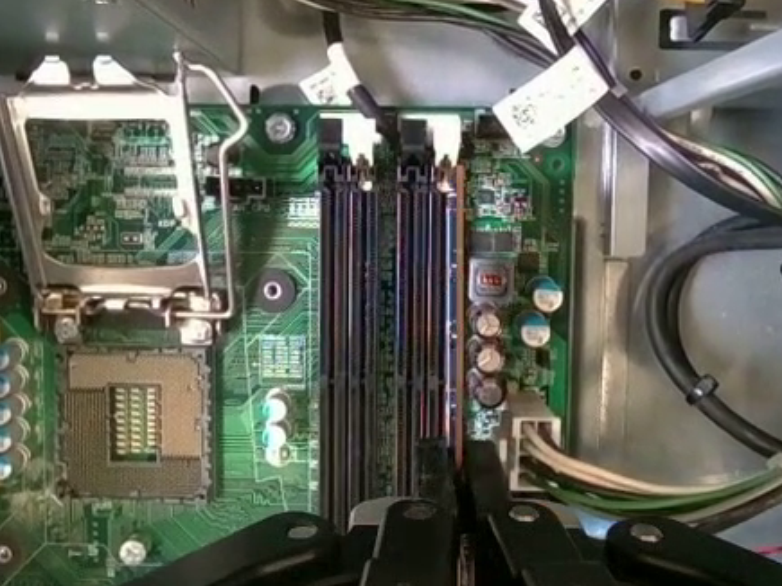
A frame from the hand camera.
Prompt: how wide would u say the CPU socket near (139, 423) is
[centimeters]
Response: 4.0 cm.

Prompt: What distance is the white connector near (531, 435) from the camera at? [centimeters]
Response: 17.0 cm.

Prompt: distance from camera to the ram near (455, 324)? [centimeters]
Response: 18.6 cm.

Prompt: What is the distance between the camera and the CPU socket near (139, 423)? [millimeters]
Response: 193 mm.

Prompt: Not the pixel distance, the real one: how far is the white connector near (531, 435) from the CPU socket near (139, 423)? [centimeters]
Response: 10.6 cm.

